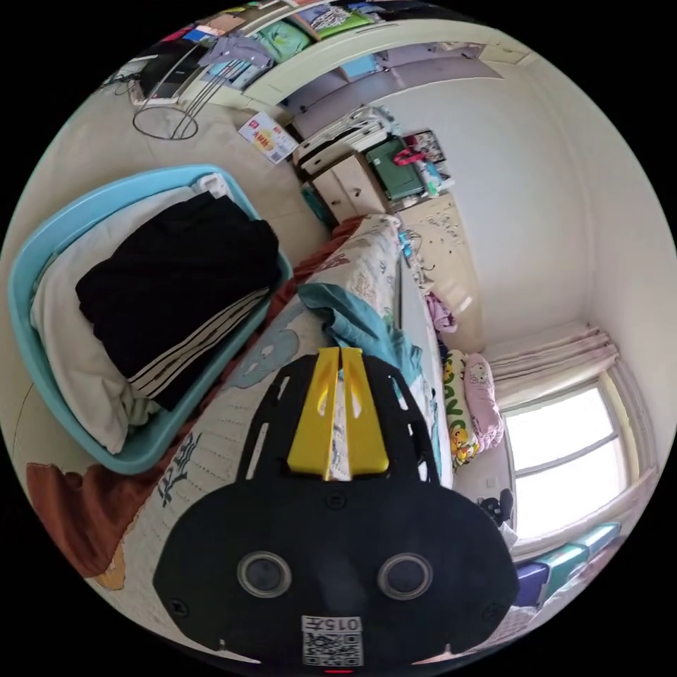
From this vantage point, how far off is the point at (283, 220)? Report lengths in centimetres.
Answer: 94.3 centimetres
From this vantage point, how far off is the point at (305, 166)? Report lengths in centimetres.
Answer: 110.9 centimetres
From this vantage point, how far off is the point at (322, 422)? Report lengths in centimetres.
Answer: 7.5 centimetres
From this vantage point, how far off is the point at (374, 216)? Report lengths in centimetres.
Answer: 112.9 centimetres
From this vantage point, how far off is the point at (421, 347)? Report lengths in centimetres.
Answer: 66.9 centimetres
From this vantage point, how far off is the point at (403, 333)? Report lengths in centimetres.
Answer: 42.4 centimetres
